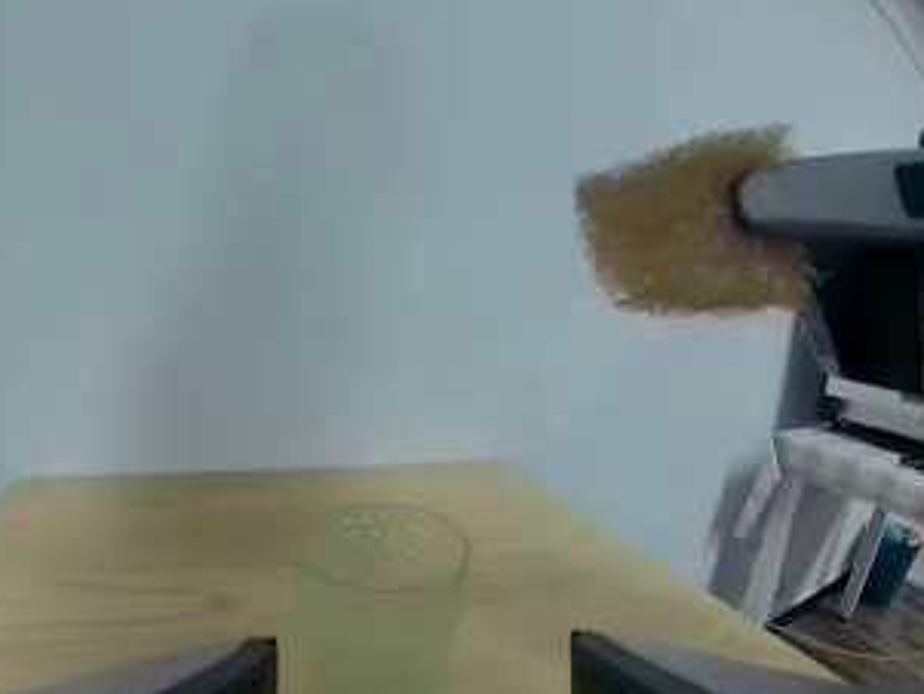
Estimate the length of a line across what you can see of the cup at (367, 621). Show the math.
Physical size: about 6.4 cm
Opposite edges: (297, 610), (455, 635)
Apparent size = sqrt((455 - 297)^2 + (635 - 610)^2) = 160 px
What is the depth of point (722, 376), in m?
0.772
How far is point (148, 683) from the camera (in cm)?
6.1
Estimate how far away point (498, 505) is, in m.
0.485
